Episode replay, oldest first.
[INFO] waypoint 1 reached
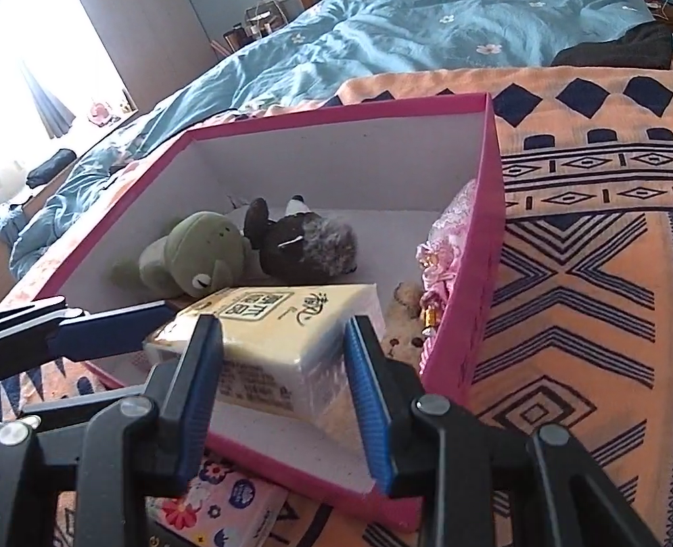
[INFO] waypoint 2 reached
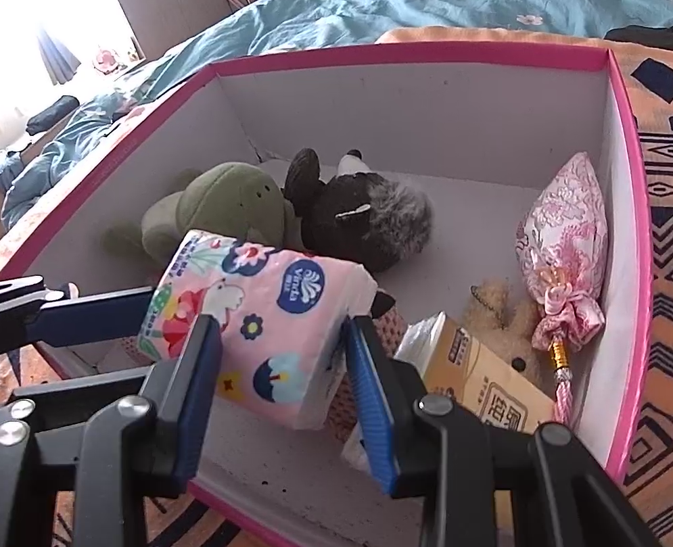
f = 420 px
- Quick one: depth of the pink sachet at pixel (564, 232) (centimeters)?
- It's roughly 16.0 cm from the lens.
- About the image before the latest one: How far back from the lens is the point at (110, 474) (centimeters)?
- It's about 5.8 cm away.
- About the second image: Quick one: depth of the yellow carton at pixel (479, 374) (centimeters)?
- It's about 12.3 cm away.
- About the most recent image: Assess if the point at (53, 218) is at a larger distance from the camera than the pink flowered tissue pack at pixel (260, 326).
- yep
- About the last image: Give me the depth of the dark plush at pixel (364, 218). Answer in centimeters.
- Its depth is about 20.4 cm.
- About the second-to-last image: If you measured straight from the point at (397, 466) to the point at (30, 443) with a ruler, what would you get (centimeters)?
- 7.1 cm or so.
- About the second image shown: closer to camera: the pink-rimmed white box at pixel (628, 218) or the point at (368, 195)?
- Closer: the pink-rimmed white box at pixel (628, 218)
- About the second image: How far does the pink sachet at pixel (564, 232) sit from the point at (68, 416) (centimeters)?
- ~19.2 cm
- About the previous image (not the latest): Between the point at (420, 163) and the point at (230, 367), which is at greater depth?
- My answer is the point at (420, 163).
